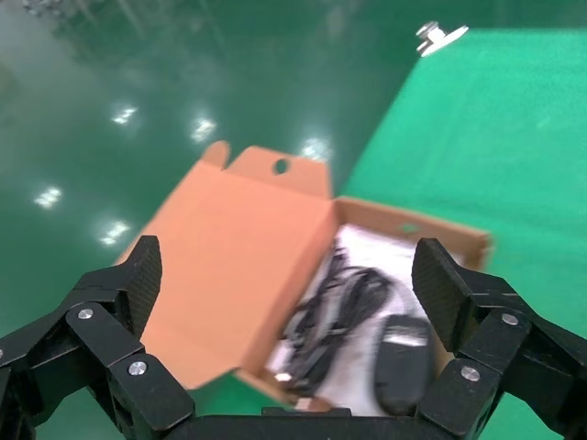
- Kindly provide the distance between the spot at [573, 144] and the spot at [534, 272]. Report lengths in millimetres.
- approx 191 millimeters
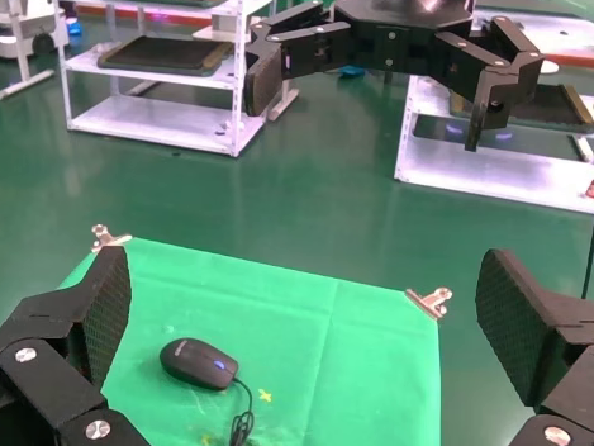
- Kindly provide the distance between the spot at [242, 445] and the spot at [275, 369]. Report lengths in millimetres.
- approx 131 millimeters
